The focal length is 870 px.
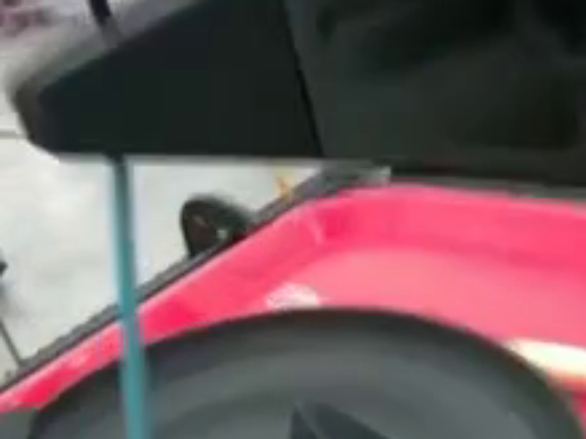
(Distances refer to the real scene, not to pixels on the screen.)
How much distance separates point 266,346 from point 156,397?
0.060 meters

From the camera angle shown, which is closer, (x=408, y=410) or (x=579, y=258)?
(x=408, y=410)

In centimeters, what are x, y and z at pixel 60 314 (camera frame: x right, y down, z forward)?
(-73.9, 30.0, 268.3)

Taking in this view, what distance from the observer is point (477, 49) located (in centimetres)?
12.0

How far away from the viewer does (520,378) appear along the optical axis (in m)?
0.363

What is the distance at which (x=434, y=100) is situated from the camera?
0.119 m

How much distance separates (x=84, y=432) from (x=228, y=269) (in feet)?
0.561

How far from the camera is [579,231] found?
0.505 metres

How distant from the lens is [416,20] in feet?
0.385

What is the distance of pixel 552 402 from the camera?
1.132 feet

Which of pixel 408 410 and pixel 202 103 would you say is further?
pixel 408 410

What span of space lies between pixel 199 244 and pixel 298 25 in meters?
0.533

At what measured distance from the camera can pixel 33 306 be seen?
9.112 feet

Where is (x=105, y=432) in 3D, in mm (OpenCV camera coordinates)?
(-90, 103, 407)

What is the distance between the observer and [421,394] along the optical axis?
39.0 centimetres

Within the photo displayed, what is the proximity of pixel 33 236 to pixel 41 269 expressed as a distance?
358mm

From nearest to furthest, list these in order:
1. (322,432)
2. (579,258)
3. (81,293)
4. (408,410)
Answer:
(322,432), (408,410), (579,258), (81,293)

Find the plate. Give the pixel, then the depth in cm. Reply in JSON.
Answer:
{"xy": [432, 402], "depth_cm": 38.3}
